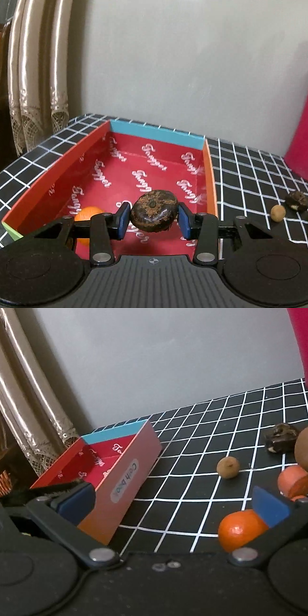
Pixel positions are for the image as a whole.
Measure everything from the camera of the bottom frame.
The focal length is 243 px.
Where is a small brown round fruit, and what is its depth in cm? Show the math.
Location: (228, 466)
Edges: (217, 473), (239, 462)
Size in the image = √((239 - 217)² + (473 - 462)²) = 25 px
Real size ≈ 2.8 cm
Depth = focal length · real size / size in the image = 243 · 2.8 / 25 = 27.2 cm
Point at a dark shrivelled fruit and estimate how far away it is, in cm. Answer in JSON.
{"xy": [281, 436], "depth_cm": 26.5}
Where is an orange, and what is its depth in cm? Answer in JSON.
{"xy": [240, 529], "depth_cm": 16.7}
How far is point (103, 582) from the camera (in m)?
0.046
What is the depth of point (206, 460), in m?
0.335
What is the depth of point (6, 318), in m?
0.560
